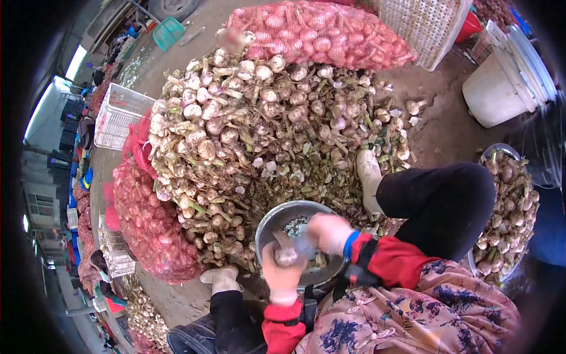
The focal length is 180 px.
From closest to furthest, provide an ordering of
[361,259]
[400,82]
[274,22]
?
1. [361,259]
2. [274,22]
3. [400,82]

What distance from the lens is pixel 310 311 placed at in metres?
0.326

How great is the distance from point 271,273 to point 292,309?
0.090 metres

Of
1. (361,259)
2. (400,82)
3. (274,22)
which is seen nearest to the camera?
(361,259)

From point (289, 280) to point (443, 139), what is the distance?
804mm

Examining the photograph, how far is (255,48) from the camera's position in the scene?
0.434m

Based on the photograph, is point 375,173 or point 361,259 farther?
point 375,173

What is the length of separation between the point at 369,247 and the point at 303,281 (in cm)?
39.5

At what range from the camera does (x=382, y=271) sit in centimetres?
29.1

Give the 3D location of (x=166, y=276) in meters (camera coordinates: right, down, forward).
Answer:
(-0.622, 0.440, 0.597)

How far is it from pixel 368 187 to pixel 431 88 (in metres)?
0.624

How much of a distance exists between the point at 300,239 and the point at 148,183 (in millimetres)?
686

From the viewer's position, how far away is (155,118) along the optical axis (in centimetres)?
35.1

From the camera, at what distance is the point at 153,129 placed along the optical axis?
1.182ft

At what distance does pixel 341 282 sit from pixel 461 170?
34.8cm

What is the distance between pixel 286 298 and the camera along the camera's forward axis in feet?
1.041

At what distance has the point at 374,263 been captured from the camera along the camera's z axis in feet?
1.008

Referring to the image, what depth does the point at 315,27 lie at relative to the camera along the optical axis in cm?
40.9

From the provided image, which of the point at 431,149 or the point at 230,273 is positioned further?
the point at 230,273

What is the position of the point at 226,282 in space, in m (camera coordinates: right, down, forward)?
(-0.294, 0.405, 0.614)

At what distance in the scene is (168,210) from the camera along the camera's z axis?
0.627 metres

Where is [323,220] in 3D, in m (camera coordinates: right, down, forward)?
(0.057, 0.091, 0.424)

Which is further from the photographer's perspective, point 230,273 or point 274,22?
point 230,273
